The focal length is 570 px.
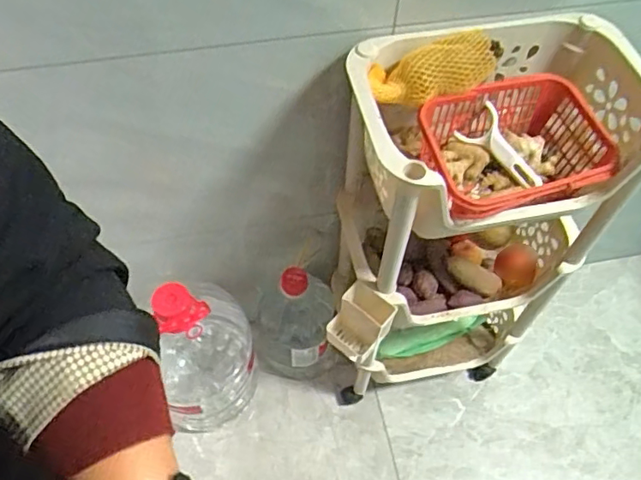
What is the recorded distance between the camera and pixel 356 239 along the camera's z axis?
112.0cm

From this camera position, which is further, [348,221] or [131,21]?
[348,221]

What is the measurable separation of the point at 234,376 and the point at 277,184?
448mm

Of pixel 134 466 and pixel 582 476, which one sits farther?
pixel 582 476

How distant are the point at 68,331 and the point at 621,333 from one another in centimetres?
139.0

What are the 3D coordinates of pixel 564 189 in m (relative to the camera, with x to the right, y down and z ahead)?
(0.306, -0.064, 0.714)

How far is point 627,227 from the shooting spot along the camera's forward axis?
1.353 meters

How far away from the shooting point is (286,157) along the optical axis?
97.4cm

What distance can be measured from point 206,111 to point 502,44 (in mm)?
427

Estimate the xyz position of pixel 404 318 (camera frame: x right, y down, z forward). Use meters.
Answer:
(0.134, 0.124, 0.902)

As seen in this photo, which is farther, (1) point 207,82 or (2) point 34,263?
(1) point 207,82

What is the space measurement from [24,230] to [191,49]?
1.676 ft

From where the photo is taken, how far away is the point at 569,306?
1.400 m

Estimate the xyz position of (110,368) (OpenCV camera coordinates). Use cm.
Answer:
(-10.5, 6.4, 28.5)

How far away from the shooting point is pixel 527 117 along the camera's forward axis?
0.830 m

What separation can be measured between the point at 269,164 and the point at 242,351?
0.459m

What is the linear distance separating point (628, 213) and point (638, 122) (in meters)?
0.631

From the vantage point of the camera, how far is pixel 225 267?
1.114 meters

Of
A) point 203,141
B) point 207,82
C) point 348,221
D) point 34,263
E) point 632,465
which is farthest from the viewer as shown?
point 632,465

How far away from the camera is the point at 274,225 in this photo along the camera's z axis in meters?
1.105

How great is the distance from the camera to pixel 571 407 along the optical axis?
1.264 m

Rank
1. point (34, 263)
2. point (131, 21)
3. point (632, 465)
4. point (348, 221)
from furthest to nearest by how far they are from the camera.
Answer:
point (632, 465) > point (348, 221) > point (131, 21) > point (34, 263)

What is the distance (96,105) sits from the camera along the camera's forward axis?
74.7 centimetres
